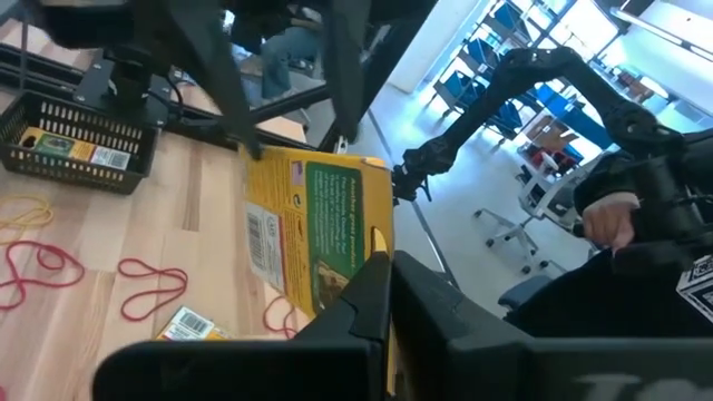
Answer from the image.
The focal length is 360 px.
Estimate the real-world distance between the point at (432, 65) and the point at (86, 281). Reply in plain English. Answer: Somewhere around 181.4 inches.
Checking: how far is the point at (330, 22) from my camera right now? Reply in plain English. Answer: Depth: 5.9 inches.
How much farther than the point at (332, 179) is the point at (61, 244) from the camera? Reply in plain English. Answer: Approximately 10.5 inches.
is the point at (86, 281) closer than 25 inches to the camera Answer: Yes
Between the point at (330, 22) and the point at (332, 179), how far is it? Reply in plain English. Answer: It comes to 2.8 inches.
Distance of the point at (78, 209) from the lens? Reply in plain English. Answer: About 17.1 inches.
